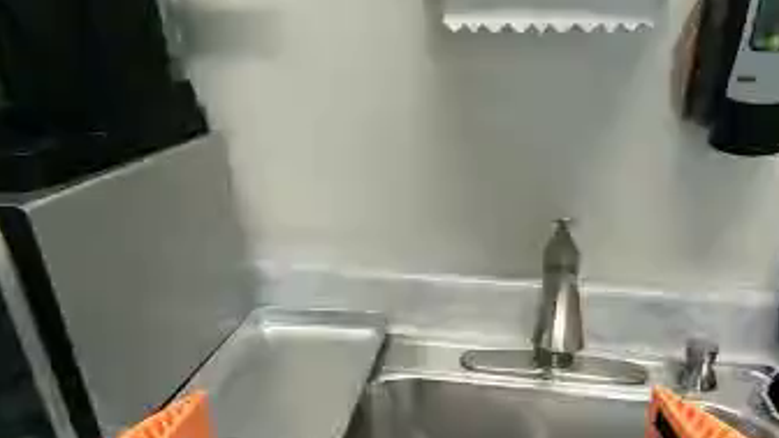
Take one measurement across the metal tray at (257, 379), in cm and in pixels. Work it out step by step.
Real size ≈ 23.4 cm
Edges: (193, 377), (365, 384)
Size in the image = √((365 − 193)² + (384 − 377)²) = 172 px
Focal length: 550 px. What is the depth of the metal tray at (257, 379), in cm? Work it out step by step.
Depth = focal length × real size ÷ size in the image = 550 × 23.4 ÷ 172 = 74.8 cm
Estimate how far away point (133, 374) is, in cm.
62.6
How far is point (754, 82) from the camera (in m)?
0.603
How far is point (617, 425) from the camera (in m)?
0.750
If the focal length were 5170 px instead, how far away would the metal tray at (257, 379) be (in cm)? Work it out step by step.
Depth = focal length × real size ÷ size in the image = 5170 × 23.4 ÷ 172 = 703.4 cm
